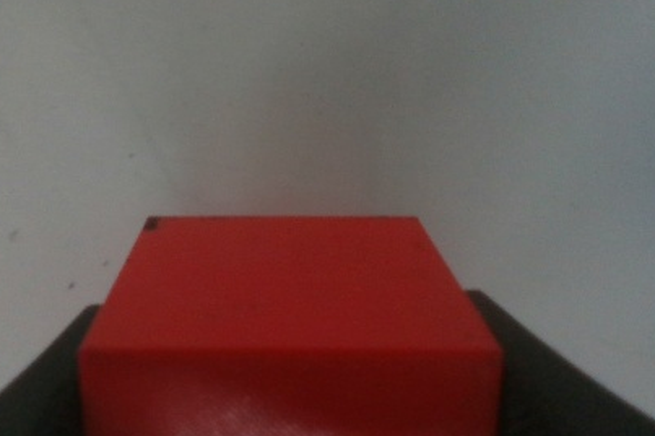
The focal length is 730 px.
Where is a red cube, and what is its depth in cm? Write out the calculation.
Position in the image: (288, 342)
Edges: (86, 338), (493, 338)
Size in the image = 493 - 86 = 407 px
True size ≈ 5.3 cm
Distance from the camera = focal length * true size / size in the image = 730 * 5.3 / 407 = 9.5 cm
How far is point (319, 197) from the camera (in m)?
0.157
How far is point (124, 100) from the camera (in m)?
0.153
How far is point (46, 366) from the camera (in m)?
0.094
